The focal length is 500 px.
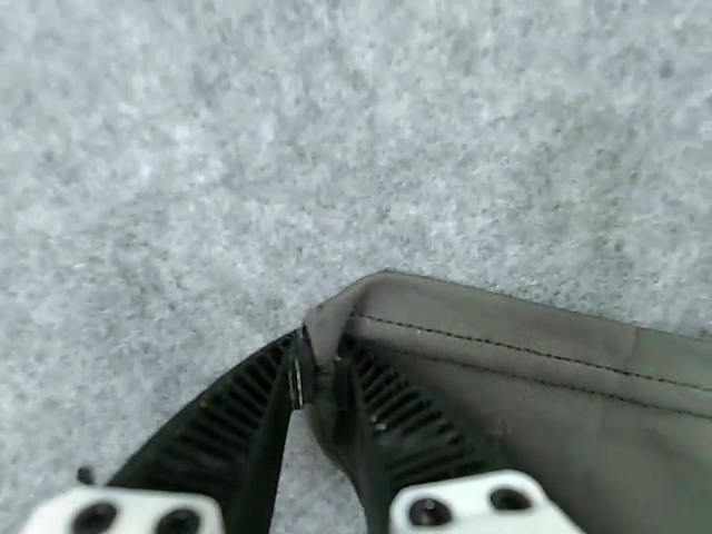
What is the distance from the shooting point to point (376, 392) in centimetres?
10.4

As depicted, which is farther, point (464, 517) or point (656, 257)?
point (656, 257)

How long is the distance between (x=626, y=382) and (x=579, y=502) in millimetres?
34

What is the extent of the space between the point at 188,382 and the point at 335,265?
0.046 meters

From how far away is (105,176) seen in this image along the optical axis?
0.359 ft

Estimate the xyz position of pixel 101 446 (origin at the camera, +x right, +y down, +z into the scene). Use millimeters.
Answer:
(-61, 47, 128)

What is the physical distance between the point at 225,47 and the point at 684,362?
131 mm

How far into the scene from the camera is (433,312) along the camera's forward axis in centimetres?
12.4

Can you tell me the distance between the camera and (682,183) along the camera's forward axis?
120 mm

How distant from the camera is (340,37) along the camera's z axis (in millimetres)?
104

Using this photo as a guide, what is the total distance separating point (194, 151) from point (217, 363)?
0.051 metres

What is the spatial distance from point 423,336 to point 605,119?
65 mm

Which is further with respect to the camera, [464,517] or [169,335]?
[169,335]

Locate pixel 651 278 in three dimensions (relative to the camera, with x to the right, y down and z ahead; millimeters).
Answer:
(77, 5, 127)

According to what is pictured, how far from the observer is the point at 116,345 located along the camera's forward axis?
4.75 inches

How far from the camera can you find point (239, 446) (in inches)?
3.51

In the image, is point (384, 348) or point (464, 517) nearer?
point (464, 517)

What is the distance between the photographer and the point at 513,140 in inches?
4.53

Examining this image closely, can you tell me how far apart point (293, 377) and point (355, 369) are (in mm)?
15

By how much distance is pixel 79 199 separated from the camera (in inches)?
4.35

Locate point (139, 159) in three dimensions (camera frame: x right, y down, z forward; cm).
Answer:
(-4.4, -2.1, 10.8)
